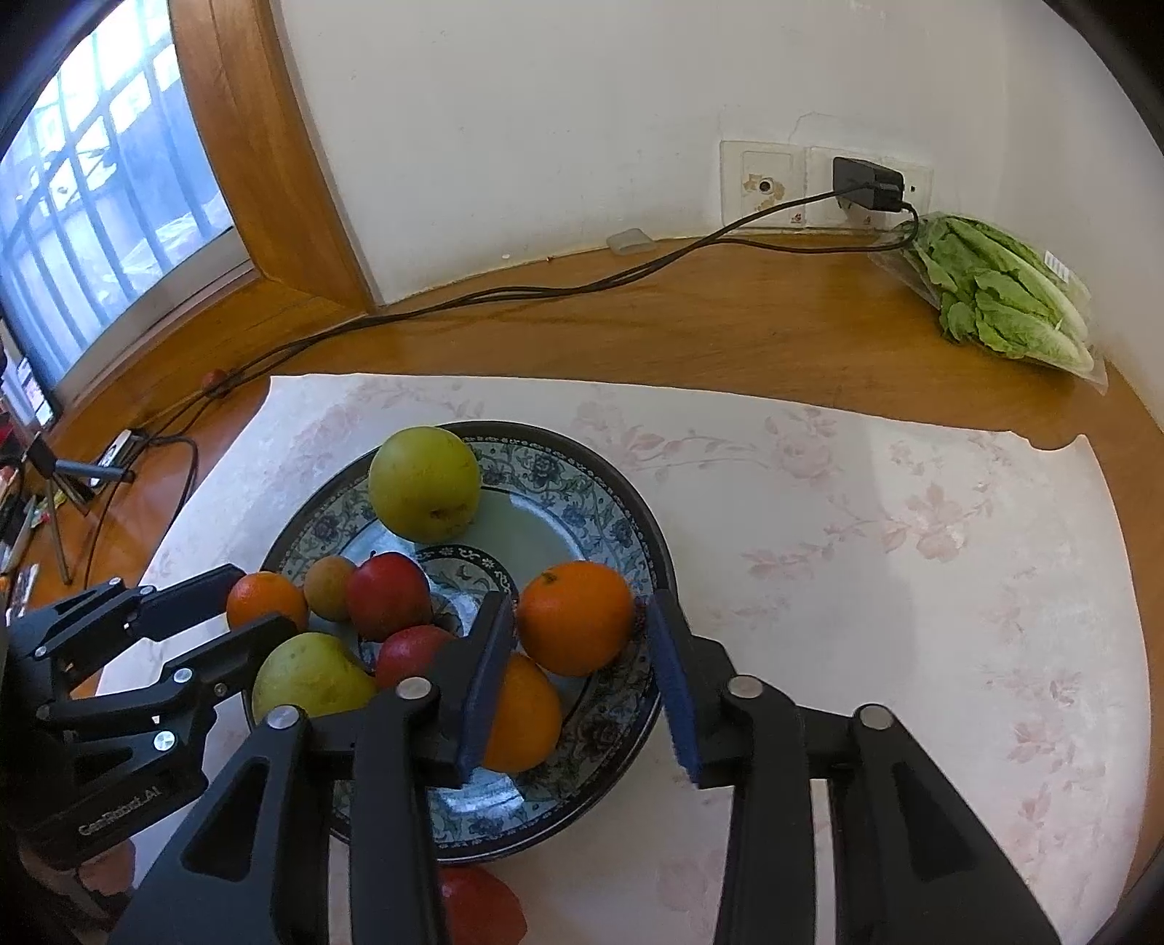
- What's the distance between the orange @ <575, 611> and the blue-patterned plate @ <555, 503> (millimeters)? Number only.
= 65
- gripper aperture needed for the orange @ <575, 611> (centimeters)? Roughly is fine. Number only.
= 3
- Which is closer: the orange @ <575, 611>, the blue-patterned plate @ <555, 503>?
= orange
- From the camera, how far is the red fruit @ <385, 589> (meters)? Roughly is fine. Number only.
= 0.14
